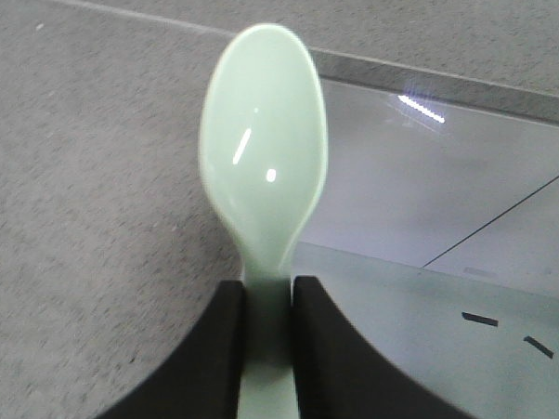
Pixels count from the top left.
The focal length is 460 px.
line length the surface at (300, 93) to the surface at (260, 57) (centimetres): 1.7
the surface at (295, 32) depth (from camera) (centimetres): 50.3
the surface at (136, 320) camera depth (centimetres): 37.2
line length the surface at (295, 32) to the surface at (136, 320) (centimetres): 34.1
